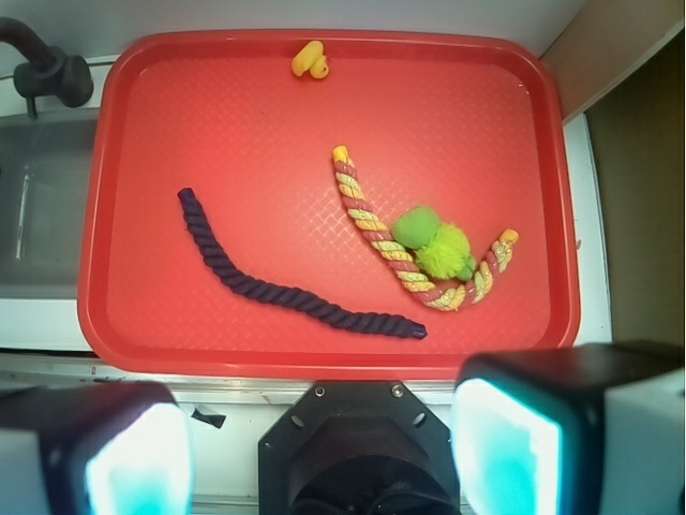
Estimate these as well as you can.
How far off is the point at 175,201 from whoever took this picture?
297 millimetres

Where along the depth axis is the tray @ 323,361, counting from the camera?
273 millimetres

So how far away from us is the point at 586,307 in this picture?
289 millimetres

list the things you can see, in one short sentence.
there's a red tray, a dark rope, a multicoloured rope, green pom-poms, a small yellow object, a faucet and part of a sink.

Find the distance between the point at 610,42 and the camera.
234 millimetres

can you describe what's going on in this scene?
a red tray sits on a light surface with two twisted ropes, some fuzzy green balls and a small yellow object on it. there's a grey sink with a dark faucet at the left, and parts of a dark gripper show along the bottom edge.

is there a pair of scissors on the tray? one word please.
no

